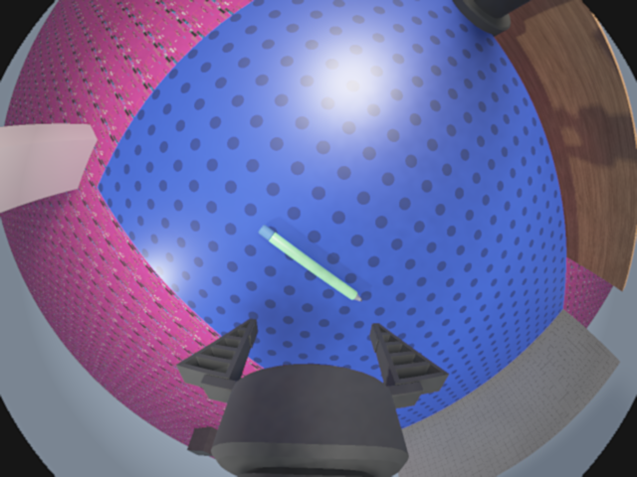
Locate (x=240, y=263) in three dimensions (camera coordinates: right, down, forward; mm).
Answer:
(-81, 26, 219)

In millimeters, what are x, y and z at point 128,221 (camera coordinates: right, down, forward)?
(-234, -22, 202)

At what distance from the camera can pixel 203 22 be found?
58.2 cm

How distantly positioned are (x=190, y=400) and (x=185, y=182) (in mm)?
2315

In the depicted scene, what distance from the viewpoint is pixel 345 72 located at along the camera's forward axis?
0.523 ft

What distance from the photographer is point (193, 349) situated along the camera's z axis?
1178 mm

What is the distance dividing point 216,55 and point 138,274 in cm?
135.4

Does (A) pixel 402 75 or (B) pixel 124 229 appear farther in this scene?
(B) pixel 124 229

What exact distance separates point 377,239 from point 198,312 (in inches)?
9.12

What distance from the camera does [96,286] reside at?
105.0 cm

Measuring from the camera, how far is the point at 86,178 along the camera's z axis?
798 mm

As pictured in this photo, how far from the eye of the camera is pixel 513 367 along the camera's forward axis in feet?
1.004

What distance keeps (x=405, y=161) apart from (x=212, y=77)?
205 mm

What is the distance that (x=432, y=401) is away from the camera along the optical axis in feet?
1.067

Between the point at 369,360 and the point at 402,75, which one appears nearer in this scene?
the point at 402,75

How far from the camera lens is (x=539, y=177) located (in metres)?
0.183

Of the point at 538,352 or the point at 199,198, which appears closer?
the point at 199,198

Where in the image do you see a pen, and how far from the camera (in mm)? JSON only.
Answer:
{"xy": [308, 262], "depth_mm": 208}
